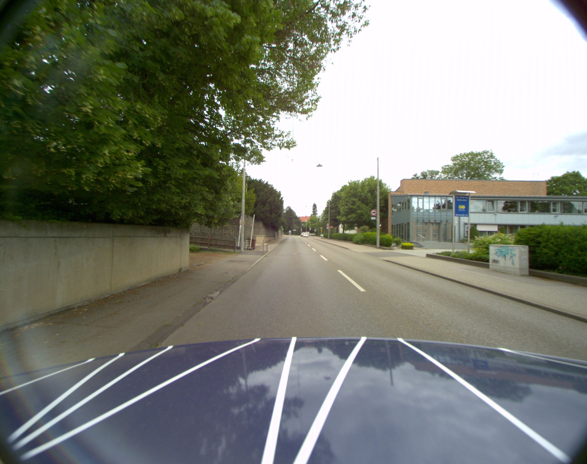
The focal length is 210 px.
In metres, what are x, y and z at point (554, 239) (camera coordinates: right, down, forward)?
(8.58, 0.17, 6.81)

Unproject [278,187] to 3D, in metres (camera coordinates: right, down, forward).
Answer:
(-2.72, -7.61, 33.92)

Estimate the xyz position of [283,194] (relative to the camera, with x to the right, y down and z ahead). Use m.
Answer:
(-1.90, -6.53, 33.80)

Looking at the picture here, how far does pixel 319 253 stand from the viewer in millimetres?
14847

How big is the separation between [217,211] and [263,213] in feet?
69.2

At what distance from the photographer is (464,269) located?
889cm

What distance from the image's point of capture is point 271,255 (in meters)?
15.0

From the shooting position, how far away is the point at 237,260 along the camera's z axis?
1192 cm

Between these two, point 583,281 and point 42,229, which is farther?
point 583,281

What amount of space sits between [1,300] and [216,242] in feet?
40.7

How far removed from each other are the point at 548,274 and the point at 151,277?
1244cm

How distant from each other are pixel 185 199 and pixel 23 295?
2665mm

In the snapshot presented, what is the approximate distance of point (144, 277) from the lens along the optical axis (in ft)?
17.9

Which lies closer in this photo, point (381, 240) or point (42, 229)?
point (42, 229)

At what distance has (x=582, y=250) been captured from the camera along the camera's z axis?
241 inches

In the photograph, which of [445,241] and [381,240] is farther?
[445,241]

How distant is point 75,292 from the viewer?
3.72 metres

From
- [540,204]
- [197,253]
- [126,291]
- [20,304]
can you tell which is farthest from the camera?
[540,204]

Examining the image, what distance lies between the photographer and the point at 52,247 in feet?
11.0

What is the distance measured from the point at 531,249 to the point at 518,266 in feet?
3.34

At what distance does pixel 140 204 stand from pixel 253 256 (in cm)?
1086

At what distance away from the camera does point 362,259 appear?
12.6 metres

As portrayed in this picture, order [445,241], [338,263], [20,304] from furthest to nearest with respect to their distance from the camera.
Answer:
1. [445,241]
2. [338,263]
3. [20,304]
